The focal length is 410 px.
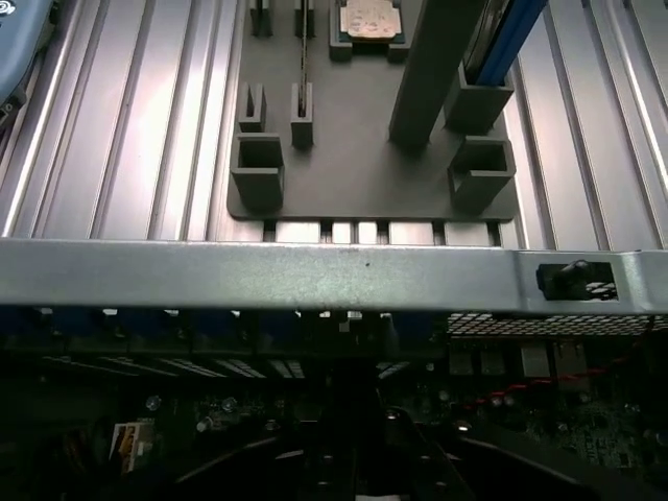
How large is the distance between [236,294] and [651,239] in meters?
0.325

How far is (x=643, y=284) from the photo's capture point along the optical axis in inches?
3.96

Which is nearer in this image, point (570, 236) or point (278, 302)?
point (278, 302)

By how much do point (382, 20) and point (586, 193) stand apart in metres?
0.214

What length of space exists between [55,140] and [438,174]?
0.292m

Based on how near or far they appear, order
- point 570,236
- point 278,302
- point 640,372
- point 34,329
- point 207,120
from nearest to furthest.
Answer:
point 278,302
point 34,329
point 640,372
point 570,236
point 207,120

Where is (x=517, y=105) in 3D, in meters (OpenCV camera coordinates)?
(0.153, -0.124, 0.339)

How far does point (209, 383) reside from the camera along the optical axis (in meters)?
0.232

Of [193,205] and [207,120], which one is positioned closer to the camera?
[193,205]

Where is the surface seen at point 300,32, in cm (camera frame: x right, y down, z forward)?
(-2.8, -19.0, 34.9)

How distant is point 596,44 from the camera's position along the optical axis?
1.205ft

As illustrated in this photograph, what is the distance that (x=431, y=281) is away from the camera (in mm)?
99

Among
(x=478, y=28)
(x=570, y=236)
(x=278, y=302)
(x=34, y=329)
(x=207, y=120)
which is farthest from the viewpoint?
(x=207, y=120)

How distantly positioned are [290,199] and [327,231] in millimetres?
34

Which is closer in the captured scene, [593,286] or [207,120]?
[593,286]

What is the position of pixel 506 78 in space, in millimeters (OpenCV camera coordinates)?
(124, -127, 291)

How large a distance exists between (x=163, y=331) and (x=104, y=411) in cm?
11.6

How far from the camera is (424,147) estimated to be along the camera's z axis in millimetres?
315

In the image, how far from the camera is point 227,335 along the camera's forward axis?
0.129 meters

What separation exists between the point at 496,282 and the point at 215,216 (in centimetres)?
23.3

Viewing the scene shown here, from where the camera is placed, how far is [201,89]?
0.335 meters

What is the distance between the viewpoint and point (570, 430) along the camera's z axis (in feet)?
0.747

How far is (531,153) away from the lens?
0.322 metres
